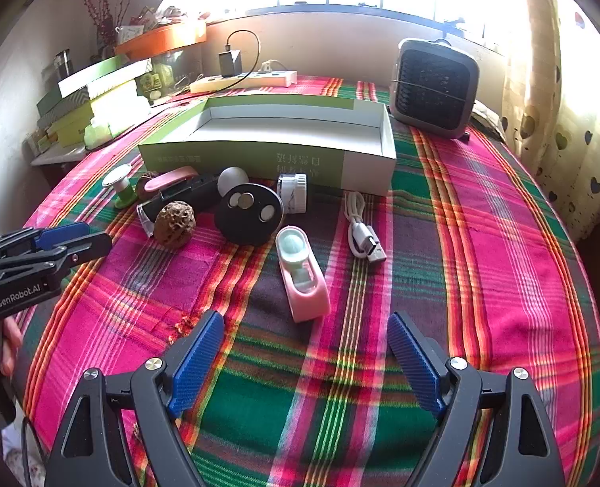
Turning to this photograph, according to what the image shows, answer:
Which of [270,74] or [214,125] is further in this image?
[270,74]

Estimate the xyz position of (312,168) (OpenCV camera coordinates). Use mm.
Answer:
(9, -57, 180)

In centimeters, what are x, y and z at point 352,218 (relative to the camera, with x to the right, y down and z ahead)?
(3.5, -1.7, 15.8)

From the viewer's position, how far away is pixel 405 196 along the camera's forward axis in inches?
7.29

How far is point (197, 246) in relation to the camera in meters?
0.155

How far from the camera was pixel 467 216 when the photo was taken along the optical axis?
0.564ft

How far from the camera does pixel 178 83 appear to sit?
53.4 centimetres

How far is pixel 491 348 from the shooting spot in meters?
0.099

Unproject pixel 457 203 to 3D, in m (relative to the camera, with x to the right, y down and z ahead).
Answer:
(0.139, -0.036, 0.183)

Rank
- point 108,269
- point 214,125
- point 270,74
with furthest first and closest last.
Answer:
point 270,74
point 214,125
point 108,269

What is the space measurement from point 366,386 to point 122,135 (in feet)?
1.652

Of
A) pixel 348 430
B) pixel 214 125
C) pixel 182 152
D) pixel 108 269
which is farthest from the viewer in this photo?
pixel 214 125

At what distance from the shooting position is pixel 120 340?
0.108 meters

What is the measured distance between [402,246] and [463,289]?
0.051 meters

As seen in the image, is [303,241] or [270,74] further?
[270,74]

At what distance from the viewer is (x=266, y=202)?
15.0cm

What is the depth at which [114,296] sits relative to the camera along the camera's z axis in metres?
0.128

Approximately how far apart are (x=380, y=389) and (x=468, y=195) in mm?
194

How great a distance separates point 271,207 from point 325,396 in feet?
0.363

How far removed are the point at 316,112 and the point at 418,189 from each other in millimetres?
167

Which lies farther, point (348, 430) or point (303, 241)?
point (303, 241)

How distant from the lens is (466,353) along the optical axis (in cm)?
10.1

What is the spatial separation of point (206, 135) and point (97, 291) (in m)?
0.224
